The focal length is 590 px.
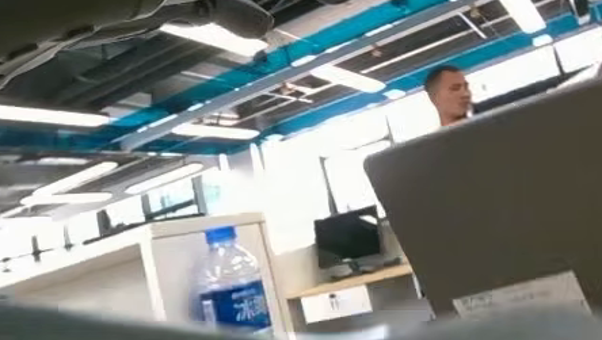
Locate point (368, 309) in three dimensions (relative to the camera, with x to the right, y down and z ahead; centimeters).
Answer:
(31.6, 64.7, 272.0)

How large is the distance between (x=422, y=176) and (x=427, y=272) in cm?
5.5

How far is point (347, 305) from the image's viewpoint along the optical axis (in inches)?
108.31

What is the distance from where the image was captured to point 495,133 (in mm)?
257

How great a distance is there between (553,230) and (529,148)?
0.043m

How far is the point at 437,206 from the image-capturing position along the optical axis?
28.2 cm

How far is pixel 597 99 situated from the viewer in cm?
23.7

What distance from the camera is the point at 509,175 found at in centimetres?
26.3

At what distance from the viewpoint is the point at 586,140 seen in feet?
0.807

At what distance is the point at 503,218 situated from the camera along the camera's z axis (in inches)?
10.74

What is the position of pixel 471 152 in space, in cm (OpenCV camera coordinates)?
(7.9, -0.8, 26.5)

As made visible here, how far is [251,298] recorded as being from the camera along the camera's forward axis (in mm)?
574

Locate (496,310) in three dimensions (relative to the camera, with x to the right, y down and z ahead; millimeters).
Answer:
(101, 72, 295)

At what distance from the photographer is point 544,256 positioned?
10.77 inches
